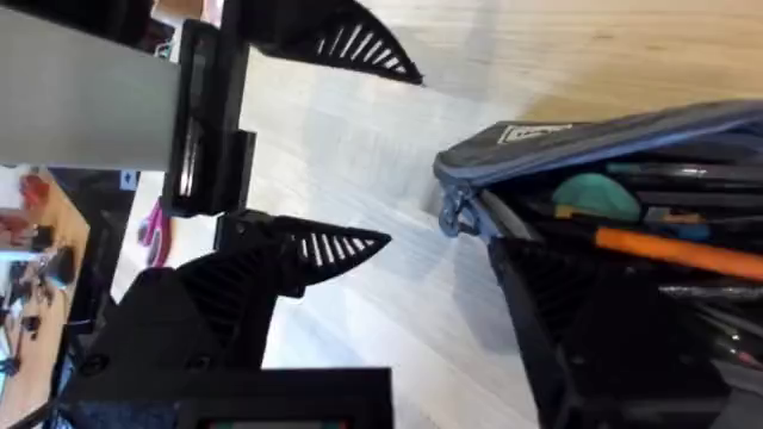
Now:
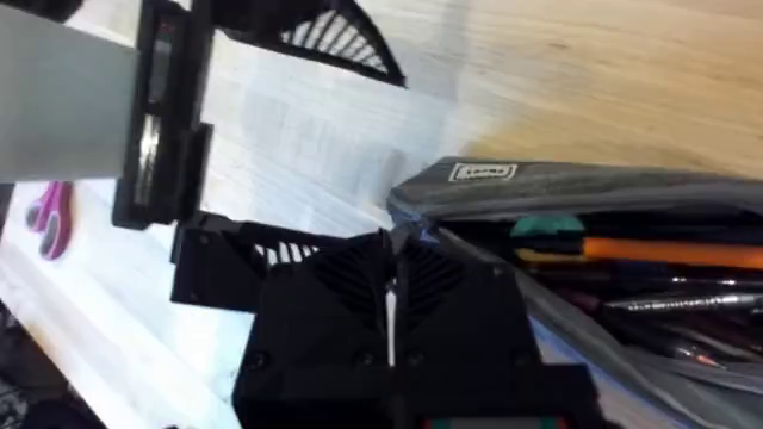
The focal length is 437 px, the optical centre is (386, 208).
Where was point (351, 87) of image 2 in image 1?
[399, 99]
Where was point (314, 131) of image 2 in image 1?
[367, 143]
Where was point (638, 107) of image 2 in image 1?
[695, 93]
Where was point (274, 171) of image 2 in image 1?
[332, 183]
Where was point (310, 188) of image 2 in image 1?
[363, 198]
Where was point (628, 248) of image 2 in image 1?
[678, 243]
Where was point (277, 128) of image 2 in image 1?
[335, 142]
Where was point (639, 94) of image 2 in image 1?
[696, 78]
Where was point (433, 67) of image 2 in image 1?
[476, 72]
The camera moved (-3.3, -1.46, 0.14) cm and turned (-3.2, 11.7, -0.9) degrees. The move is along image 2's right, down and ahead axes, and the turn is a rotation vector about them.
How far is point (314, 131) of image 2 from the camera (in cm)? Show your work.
In image 1: (367, 143)
Lens distortion: small
With the camera's turn undone = (367, 143) rotated by (3.2, -11.7, 0.9) degrees = (276, 114)
Shift in x = 276 - 314 = -38 px
Pixels from centre = 276 - 386 = -110 px
Depth = (focal length * move right - pixels from centre * move ahead) / shift = (437 * (-3.3) - (-110) * 0.14) / (-38) = (-1442.1 - (-15.4)) / (-38) = -1426.7 / (-38) = 37.5 cm
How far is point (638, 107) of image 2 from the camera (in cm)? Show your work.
In image 1: (695, 93)
Lens distortion: small
With the camera's turn undone = (695, 93) rotated by (3.2, -11.7, 0.9) degrees = (582, 85)
Shift in x = 582 - 638 = -56 px
Pixels from centre = 582 - 386 = 196 px
Depth = (focal length * move right - pixels from centre * move ahead) / shift = (437 * (-3.3) - 196 * 0.14) / (-56) = (-1442.1 - 27.44) / (-56) = -1469.54 / (-56) = 26.2 cm
